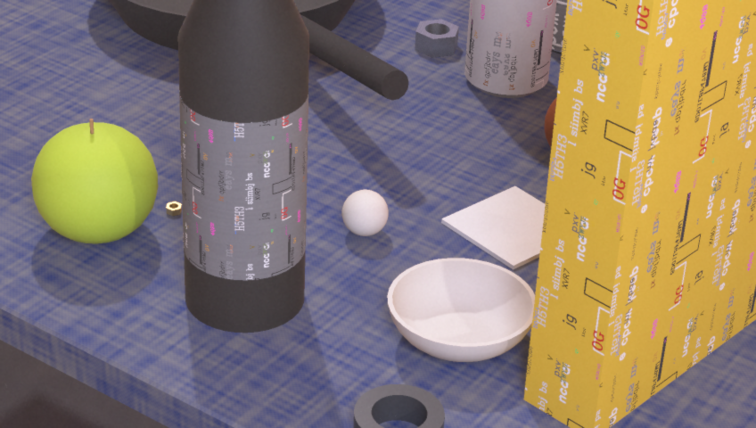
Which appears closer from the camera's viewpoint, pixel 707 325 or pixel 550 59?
pixel 707 325

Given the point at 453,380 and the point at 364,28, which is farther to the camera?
the point at 364,28

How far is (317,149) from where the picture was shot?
1.249 m

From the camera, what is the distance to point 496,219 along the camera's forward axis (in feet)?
3.850

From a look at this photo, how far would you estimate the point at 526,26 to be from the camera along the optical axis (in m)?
1.286

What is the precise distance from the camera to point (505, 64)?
1.303m

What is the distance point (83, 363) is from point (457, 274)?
24.0 cm

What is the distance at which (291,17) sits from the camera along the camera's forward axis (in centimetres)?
97.2

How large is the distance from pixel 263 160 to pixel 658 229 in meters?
0.231

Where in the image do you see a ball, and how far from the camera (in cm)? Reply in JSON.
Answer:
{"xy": [365, 212], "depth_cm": 113.6}

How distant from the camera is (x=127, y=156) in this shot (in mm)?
1101

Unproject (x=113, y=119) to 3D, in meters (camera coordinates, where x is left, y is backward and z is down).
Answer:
(0.197, -1.274, -0.071)

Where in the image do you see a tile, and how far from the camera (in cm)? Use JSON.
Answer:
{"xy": [503, 226], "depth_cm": 116.7}

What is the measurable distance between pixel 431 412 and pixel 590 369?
0.307 feet

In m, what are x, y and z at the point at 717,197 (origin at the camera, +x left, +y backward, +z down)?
(-0.194, -0.977, -0.009)

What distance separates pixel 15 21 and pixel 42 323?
417mm

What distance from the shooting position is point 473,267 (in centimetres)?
108.6

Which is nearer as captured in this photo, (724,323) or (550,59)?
(724,323)

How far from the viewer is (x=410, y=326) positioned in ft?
3.361
